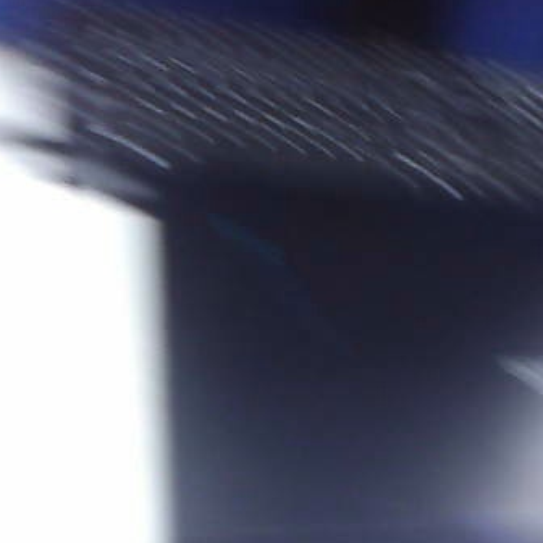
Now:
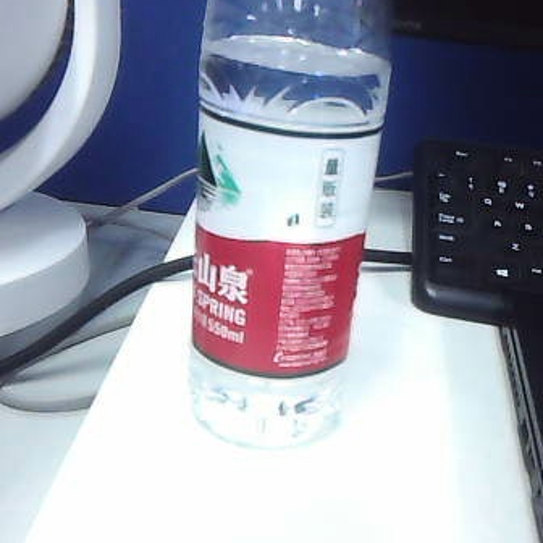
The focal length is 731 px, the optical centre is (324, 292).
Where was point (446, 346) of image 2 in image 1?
[72, 235]
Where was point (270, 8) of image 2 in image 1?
out of view
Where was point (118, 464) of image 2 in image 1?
out of view
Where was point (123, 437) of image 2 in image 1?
out of view
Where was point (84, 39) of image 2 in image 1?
out of view
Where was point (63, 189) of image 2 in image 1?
out of view
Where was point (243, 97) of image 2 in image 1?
out of view
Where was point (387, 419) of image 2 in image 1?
out of view
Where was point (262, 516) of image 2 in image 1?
out of view
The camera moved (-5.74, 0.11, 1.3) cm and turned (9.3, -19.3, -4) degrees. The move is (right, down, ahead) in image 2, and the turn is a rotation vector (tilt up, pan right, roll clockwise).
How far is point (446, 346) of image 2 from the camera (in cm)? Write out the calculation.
In image 1: (72, 235)
Lens distortion: small
Without the rotation = (72, 235) rotated by (-9.3, 19.3, 4) degrees = (328, 347)
Parallax in x = 328 - 446 = -118 px
Pixels from centre = 328 - 324 = 4 px
Depth = (focal length × move right - pixels from centre × move ahead) / parallax = (731 × (-5.74) - 4 × 1.3) / (-118) = (-4195.94 - 5.2) / (-118) = -4201.14 / (-118) = 35.6 cm
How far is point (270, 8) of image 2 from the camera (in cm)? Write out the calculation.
In image 1: out of view, so can't triangulate
Depth by eye ≈ 21.9 cm
